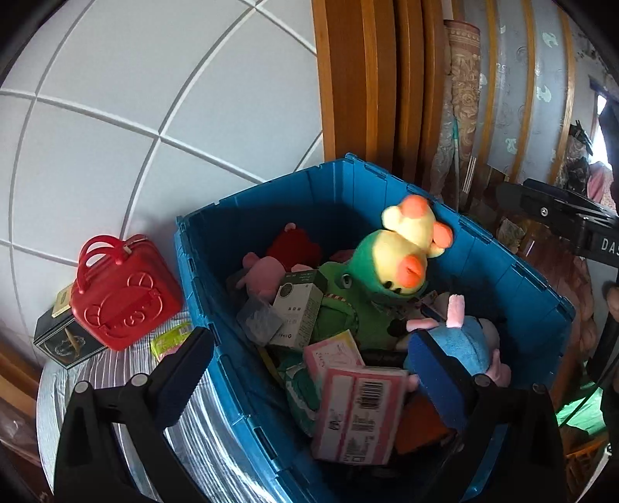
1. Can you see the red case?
Yes.
